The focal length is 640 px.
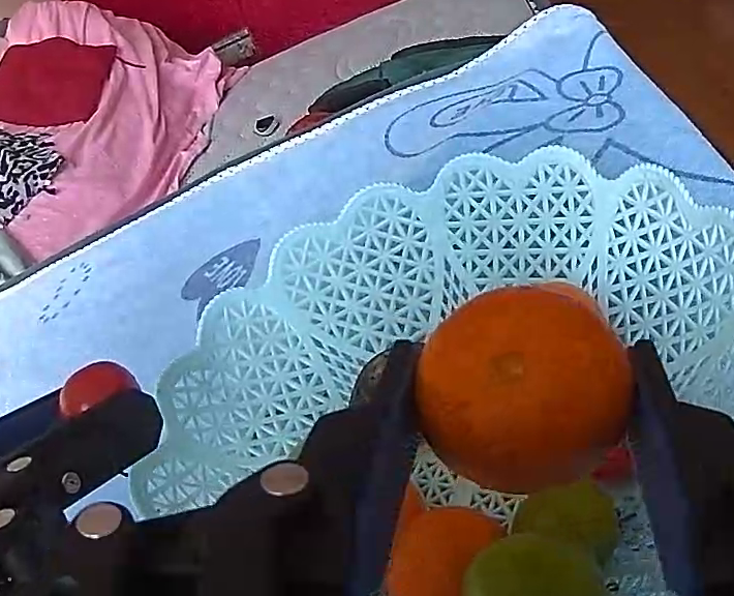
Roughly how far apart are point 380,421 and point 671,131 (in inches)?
10.29

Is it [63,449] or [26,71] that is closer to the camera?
[63,449]

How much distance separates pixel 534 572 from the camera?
5.30 inches

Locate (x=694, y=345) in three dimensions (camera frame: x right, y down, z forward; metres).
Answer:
(0.102, 0.017, 0.183)

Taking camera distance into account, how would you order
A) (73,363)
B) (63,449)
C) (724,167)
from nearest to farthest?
(63,449) < (724,167) < (73,363)

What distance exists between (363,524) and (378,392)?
29 millimetres

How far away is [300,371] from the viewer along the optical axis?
0.857ft

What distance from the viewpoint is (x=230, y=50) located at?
2870 mm

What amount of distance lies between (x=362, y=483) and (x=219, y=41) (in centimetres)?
325.1

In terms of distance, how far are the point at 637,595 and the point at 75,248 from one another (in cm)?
58.4

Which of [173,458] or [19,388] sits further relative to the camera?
[19,388]

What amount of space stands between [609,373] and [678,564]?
3.7 cm

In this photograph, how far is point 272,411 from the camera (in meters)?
0.251

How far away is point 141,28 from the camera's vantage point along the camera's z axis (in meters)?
2.090

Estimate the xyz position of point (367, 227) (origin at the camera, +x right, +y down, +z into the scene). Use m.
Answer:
(0.000, -0.030, 0.269)

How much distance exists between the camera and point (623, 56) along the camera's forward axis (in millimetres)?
362

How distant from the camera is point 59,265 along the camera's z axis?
0.573 m

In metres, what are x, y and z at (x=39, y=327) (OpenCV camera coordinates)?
(-0.279, 0.034, 0.488)

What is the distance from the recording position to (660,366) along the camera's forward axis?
99 mm

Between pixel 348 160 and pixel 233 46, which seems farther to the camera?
pixel 233 46

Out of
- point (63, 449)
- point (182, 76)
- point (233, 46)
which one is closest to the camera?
point (63, 449)

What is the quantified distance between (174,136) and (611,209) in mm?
1767

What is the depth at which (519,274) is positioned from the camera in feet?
0.818
